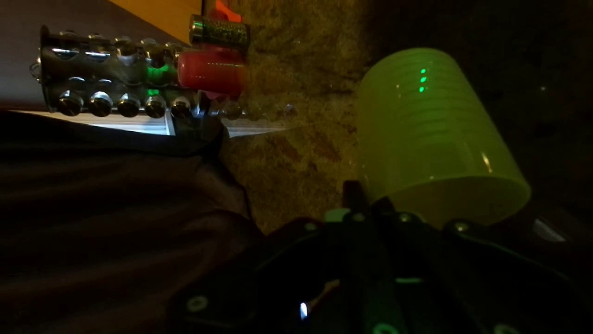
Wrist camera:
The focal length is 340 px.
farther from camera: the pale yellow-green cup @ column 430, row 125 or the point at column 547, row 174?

The point at column 547, row 174

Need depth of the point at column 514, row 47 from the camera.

18.3cm

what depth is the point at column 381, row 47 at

27.7cm

